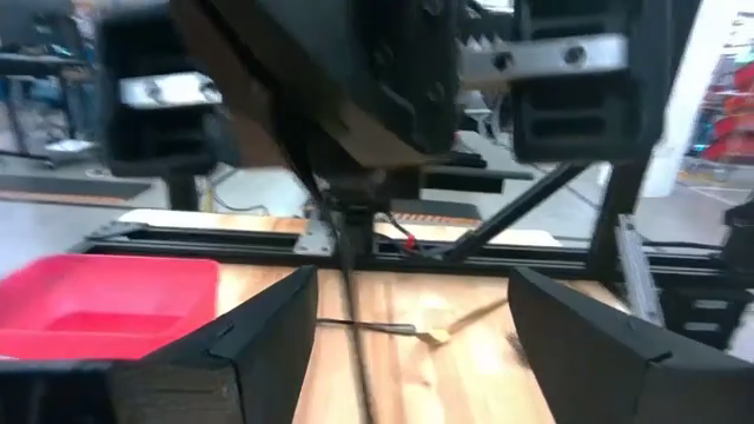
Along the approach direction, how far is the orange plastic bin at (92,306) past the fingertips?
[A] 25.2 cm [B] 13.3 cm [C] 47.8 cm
A
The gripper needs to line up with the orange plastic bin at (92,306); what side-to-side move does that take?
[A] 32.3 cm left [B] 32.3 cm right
A
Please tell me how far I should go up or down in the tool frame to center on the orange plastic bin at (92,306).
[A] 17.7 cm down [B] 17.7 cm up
A
